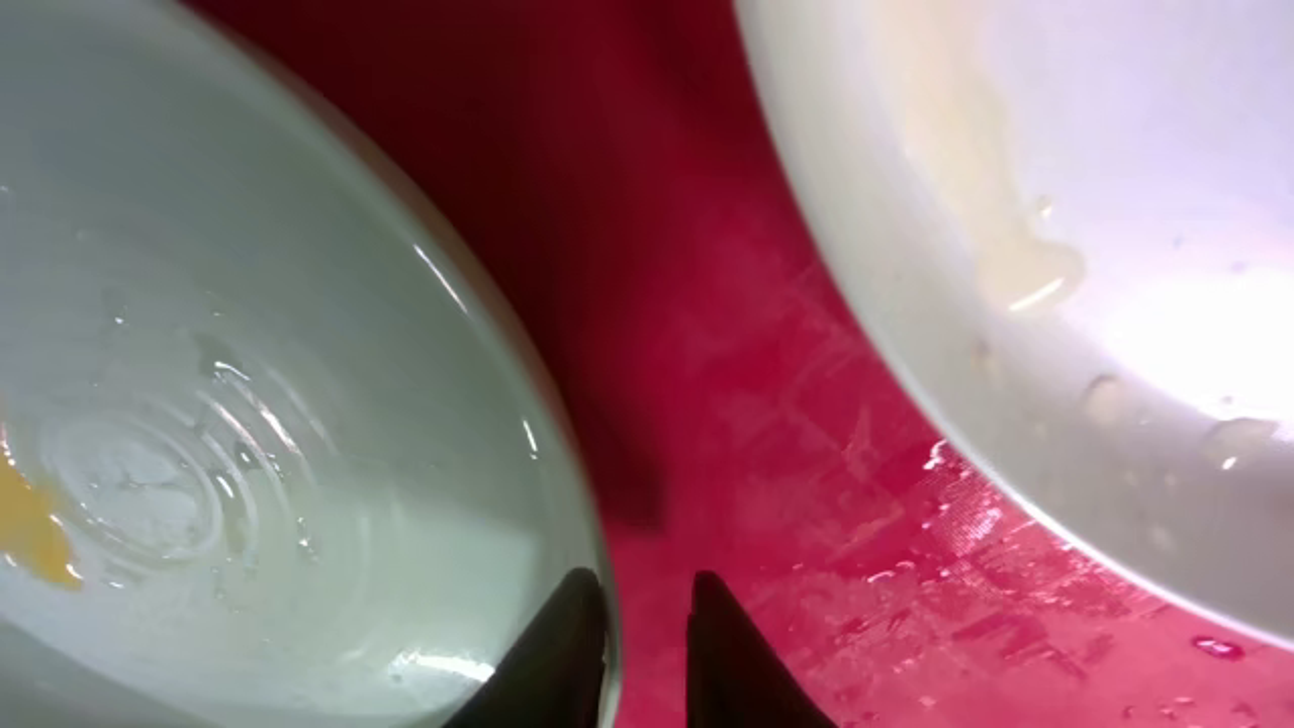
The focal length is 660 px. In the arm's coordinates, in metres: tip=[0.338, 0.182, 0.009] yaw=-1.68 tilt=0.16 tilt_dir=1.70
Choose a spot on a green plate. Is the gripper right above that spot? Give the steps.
Green plate: pixel (243, 405)
Going straight down, the gripper lands at: (655, 530)
Error right in the image ≈ -0.068 m
Error up in the image ≈ 0.020 m
Image right, in the arm's axes = (cos(yaw), sin(yaw)) = (cos(-1.68), sin(-1.68)) = (-0.109, -0.994)
Image up, in the arm's axes = (-sin(yaw), cos(yaw)) = (0.994, -0.109)
Move = error right · image right + error up · image up = -0.068 · (-0.109, -0.994) + 0.020 · (0.994, -0.109) = (0.027, 0.065) m
New position = tip + move = (0.338, 0.182) + (0.027, 0.065) = (0.365, 0.247) m
Distance to move = √(0.027² + 0.065²) = 0.070 m
Lined up (within 0.02 m)? 0.070 ≥ 0.02, so no
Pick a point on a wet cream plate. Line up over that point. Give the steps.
Wet cream plate: pixel (1090, 241)
Going straight down, the gripper lands at: (655, 530)
Error right in the image ≈ 0.050 m
Error up in the image ≈ 0.053 m
Image right, in the arm's axes = (cos(yaw), sin(yaw)) = (cos(-1.68), sin(-1.68)) = (-0.109, -0.994)
Image up, in the arm's axes = (-sin(yaw), cos(yaw)) = (0.994, -0.109)
Move = error right · image right + error up · image up = 0.050 · (-0.109, -0.994) + 0.053 · (0.994, -0.109) = (0.047, -0.055) m
New position = tip + move = (0.338, 0.182) + (0.047, -0.055) = (0.385, 0.127) m
Distance to move = √(0.047² + (-0.055)²) = 0.072 m
Lined up before moving (within 0.02 m)? 0.072 ≥ 0.02, so no
